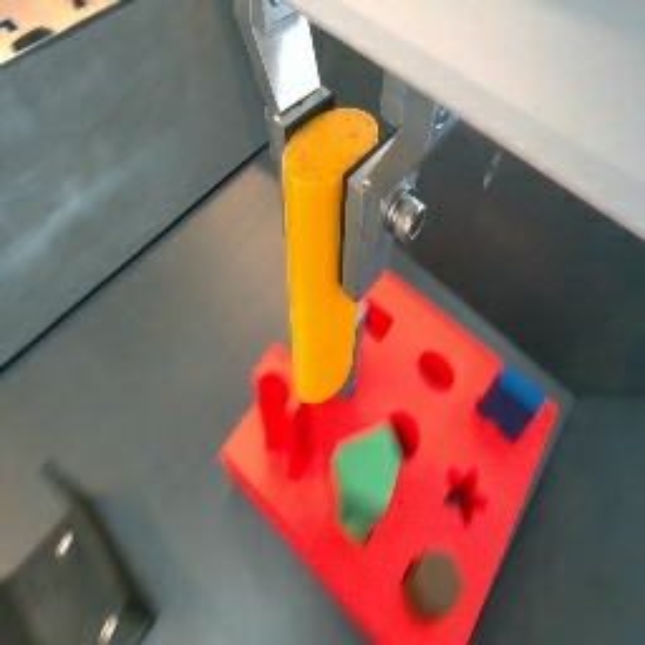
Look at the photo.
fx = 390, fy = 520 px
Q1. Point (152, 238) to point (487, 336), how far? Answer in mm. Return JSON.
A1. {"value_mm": 440}

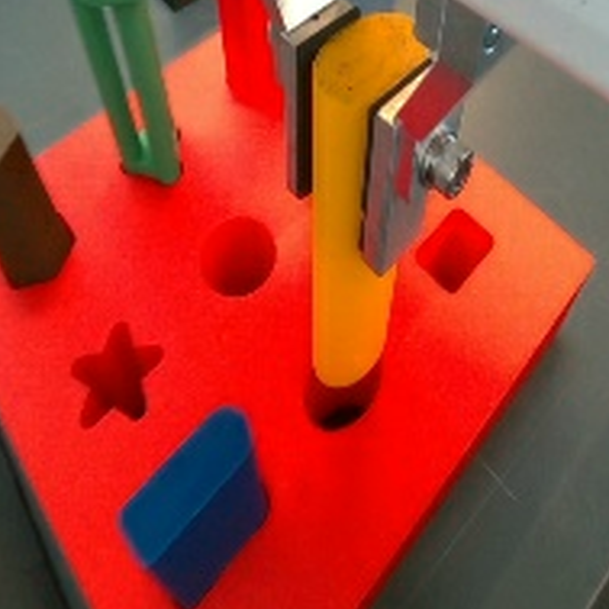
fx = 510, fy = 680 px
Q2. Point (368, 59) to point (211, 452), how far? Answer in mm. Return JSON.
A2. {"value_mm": 90}

